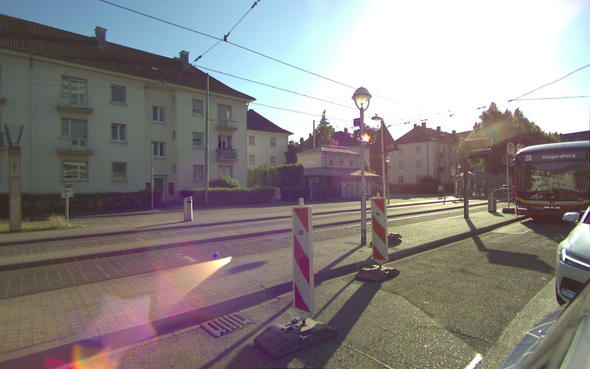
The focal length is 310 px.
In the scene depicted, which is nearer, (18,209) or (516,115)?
(18,209)

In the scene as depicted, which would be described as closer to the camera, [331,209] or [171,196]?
[331,209]

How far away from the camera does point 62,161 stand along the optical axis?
70.6 ft

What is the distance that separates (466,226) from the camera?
10.1 metres

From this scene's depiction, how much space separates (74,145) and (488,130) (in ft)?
180

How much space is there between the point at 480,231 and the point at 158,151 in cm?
2433

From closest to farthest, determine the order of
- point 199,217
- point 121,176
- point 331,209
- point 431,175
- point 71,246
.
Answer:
point 71,246 → point 199,217 → point 331,209 → point 121,176 → point 431,175

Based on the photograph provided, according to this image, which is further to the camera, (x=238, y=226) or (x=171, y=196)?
(x=171, y=196)

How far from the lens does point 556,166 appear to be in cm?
1217

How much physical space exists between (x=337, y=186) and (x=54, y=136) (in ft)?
85.6

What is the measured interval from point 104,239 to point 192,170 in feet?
60.0

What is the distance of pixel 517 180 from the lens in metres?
13.1

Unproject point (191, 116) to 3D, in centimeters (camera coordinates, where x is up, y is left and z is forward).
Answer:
(557, 899, 2746)

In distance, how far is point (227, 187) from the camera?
25.1 metres

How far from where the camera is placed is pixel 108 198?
1951 centimetres

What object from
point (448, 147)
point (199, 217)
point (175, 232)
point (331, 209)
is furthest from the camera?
point (448, 147)

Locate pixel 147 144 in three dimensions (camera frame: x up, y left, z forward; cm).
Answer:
(293, 1202, 2555)

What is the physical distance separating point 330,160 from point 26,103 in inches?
1267

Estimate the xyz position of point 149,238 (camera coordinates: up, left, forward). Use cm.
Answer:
(-175, 452, 973)

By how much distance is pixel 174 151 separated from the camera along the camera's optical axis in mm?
26807

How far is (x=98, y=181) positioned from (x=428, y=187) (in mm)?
47940

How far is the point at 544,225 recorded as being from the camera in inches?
440

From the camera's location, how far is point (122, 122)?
23797mm
